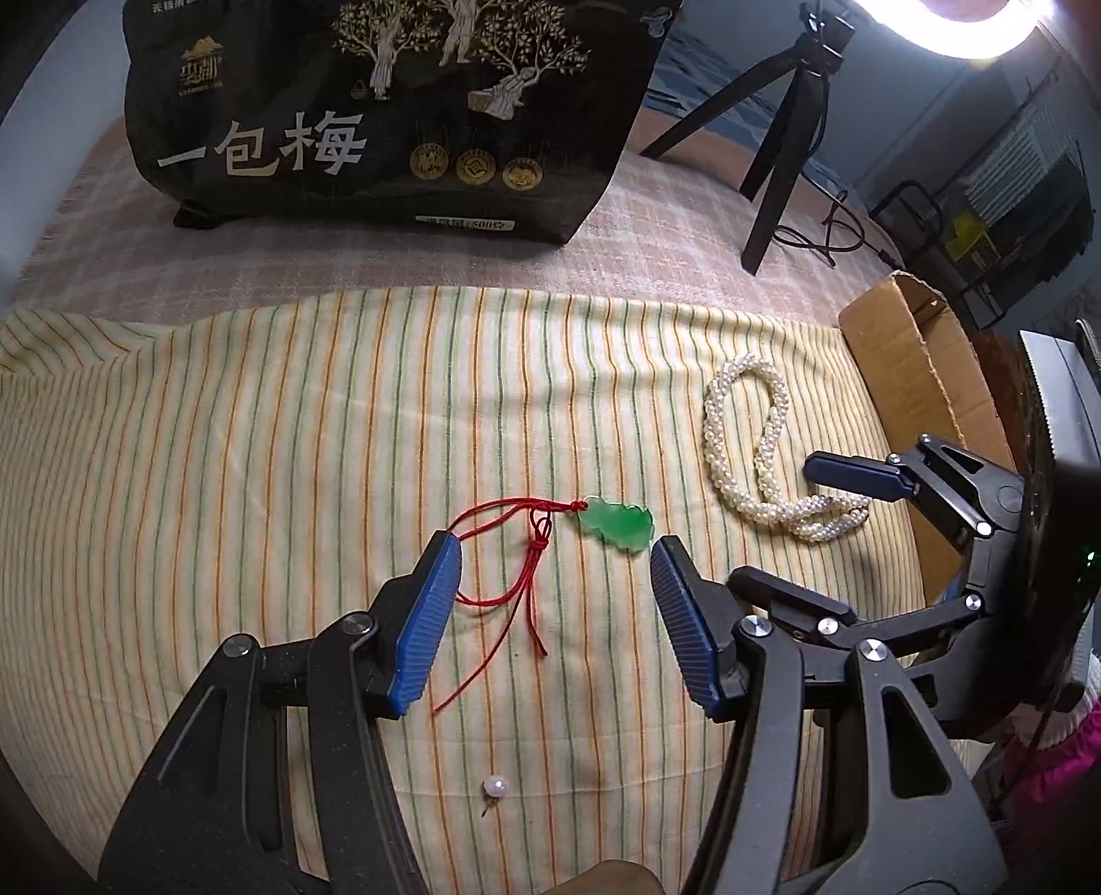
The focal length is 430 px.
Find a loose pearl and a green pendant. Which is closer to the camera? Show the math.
Loose pearl: at (497, 785), depth: about 10.4 cm
Green pendant: at (618, 527), depth: about 15.4 cm
Depths: 10.4 < 15.4
Closer: loose pearl
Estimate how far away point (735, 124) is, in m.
0.448
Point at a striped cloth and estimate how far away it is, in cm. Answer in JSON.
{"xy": [241, 447], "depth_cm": 12.1}
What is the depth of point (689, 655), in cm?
8.0
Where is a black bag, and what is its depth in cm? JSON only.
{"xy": [386, 111], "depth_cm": 12.3}
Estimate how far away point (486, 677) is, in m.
0.121
